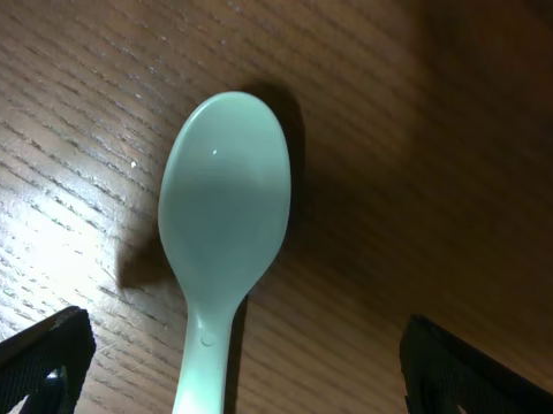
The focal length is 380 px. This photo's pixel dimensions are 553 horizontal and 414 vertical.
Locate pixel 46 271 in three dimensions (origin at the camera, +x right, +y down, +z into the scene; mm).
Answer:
(-67, 19, 103)

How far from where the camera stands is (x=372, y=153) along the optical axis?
105 millimetres

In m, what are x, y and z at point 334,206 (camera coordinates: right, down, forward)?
(0.016, 0.000, 0.108)

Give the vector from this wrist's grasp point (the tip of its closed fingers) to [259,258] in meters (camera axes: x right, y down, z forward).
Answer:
(0.005, -0.021, 0.004)

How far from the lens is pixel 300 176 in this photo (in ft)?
0.342

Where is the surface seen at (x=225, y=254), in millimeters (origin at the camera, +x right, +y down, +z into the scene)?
(-13, 12, 97)

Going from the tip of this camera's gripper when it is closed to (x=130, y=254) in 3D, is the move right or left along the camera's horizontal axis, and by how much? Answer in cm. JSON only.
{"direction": "left", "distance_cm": 3.3}

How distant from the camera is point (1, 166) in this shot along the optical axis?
9.4 centimetres

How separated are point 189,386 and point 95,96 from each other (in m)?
0.085

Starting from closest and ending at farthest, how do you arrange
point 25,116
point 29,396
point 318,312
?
point 29,396 < point 25,116 < point 318,312

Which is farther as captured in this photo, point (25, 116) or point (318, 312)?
point (318, 312)

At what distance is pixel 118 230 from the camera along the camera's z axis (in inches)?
4.02

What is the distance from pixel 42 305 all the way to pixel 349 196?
0.096 metres

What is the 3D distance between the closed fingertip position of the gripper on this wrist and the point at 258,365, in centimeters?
3.0

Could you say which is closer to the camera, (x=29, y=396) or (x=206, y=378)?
(x=29, y=396)

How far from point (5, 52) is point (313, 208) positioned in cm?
9.0

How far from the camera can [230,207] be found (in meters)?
0.094

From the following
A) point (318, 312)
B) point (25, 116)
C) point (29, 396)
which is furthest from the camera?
point (318, 312)

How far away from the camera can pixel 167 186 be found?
0.301 feet

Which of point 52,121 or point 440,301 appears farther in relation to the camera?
point 440,301

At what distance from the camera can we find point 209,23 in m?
0.090

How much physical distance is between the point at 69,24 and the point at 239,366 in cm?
10.8

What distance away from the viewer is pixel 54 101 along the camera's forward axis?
0.298 ft

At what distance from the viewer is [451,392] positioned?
77 mm

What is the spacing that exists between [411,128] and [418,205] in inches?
0.87

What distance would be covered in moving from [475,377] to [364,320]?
5.2 cm

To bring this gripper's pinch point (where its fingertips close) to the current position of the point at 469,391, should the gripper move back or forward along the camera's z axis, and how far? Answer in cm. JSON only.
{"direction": "back", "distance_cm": 2.4}
